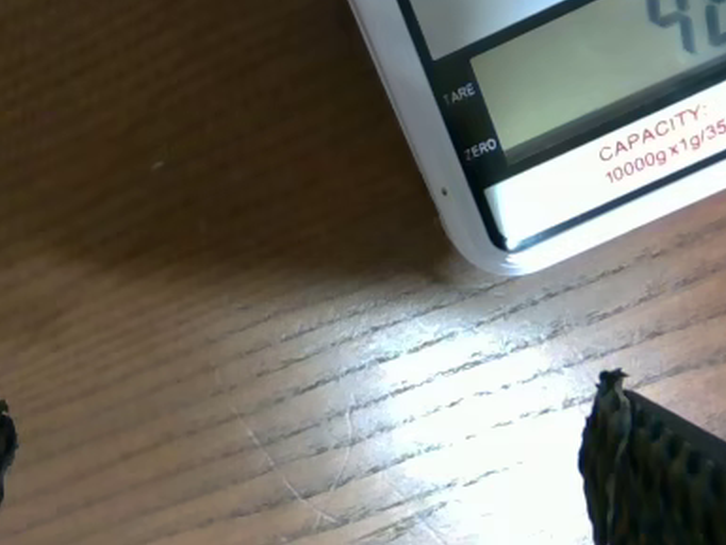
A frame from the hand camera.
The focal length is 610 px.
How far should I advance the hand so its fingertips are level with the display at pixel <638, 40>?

Close to 0.03 metres.

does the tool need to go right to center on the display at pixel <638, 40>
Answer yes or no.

Yes

